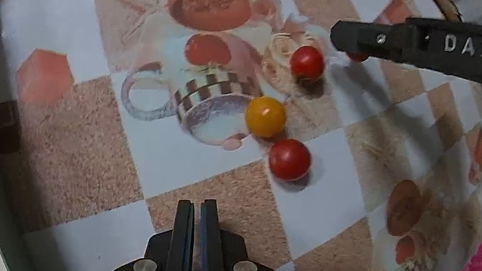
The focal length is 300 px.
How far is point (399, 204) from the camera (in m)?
0.186
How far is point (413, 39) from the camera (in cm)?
9.1
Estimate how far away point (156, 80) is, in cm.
15.1
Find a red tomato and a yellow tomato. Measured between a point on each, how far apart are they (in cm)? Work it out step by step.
Red tomato: pixel (289, 159), depth ≈ 14.5 cm
Yellow tomato: pixel (265, 116), depth ≈ 14.8 cm
Offset across the image ≈ 2.5 cm
Depth offset = 14.8 - 14.5 = 0.3 cm
Total distance = sqrt(offset across the image^2 + depth offset^2) = sqrt(2.5^2 + 0.3^2) = 2.5 cm
